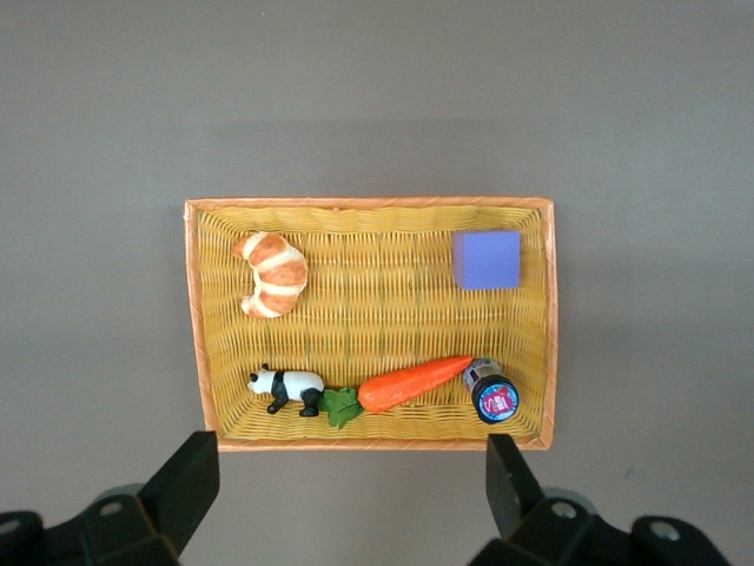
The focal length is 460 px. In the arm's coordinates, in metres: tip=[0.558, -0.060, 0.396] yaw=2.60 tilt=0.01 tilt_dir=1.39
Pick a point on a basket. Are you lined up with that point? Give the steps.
Basket: at (381, 307)
Going straight down, the gripper lands at: (371, 307)
Error right in the image ≈ 0.011 m
Error up in the image ≈ 0.001 m
Image right, in the arm's axes = (cos(yaw), sin(yaw)) = (cos(2.60), sin(2.60)) = (-0.857, 0.516)
Image up, in the arm's axes = (-sin(yaw), cos(yaw)) = (-0.516, -0.857)
Move = error right × image right + error up × image up = 0.011 × (-0.857, 0.516) + 0.001 × (-0.516, -0.857) = (-0.010, 0.005) m
Goal = tip + move = (0.558, -0.060) + (-0.010, 0.005) = (0.548, -0.055) m
Distance to move = √((-0.010)² + 0.005²) = 0.011 m
Lined up (within 0.02 m)? 0.011 < 0.02, so yes
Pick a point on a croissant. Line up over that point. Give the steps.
Croissant: at (278, 264)
Going straight down, the gripper lands at: (371, 307)
Error right in the image ≈ -0.100 m
Error up in the image ≈ 0.056 m
Image right, in the arm's axes = (cos(yaw), sin(yaw)) = (cos(2.60), sin(2.60)) = (-0.857, 0.516)
Image up, in the arm's axes = (-sin(yaw), cos(yaw)) = (-0.516, -0.857)
Move = error right × image right + error up × image up = -0.100 × (-0.857, 0.516) + 0.056 × (-0.516, -0.857) = (0.057, -0.100) m
Goal = tip + move = (0.558, -0.060) + (0.057, -0.100) = (0.615, -0.160) m
Distance to move = √(0.057² + (-0.100)²) = 0.115 m
Lined up to begin with (within 0.02 m)? 0.115 ≥ 0.02, so no
